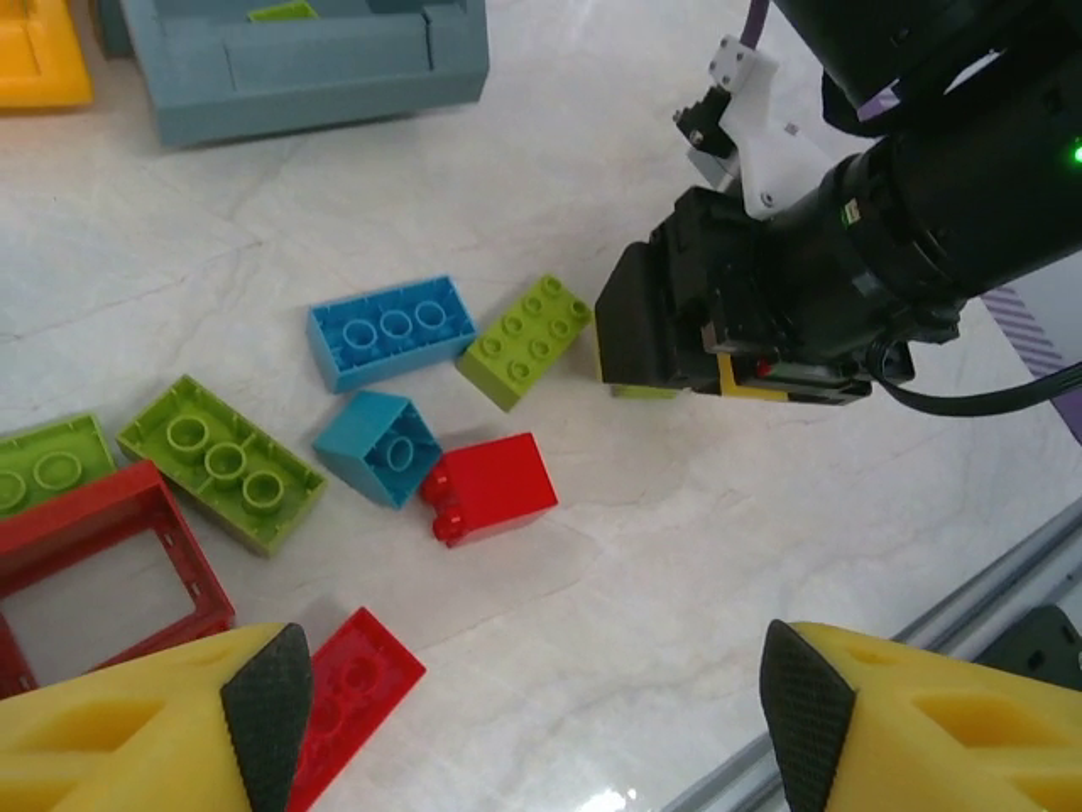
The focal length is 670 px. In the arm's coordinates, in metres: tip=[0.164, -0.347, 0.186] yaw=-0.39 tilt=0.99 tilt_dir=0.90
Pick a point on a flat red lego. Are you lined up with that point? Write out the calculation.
Flat red lego: pixel (359, 677)
Spot straight below the gripper: (356, 713)
Offset right in the picture ≈ 0.000 m
Offset up in the picture ≈ 0.011 m
Picture right, in the arm's axes = (cos(yaw), sin(yaw)) = (cos(-0.39), sin(-0.39)) = (0.925, -0.380)
Picture up, in the arm's axes = (-sin(yaw), cos(yaw)) = (0.380, 0.925)
Move = offset right × picture right + offset up × picture up = 0.000 × (0.925, -0.380) + 0.011 × (0.380, 0.925) = (0.004, 0.010) m
New position = tip + move = (0.164, -0.347) + (0.004, 0.010) = (0.168, -0.337) m
Length of the move = √(0.004² + 0.010²) = 0.011 m
Lined up (within 0.02 m)? 0.011 < 0.02, so yes
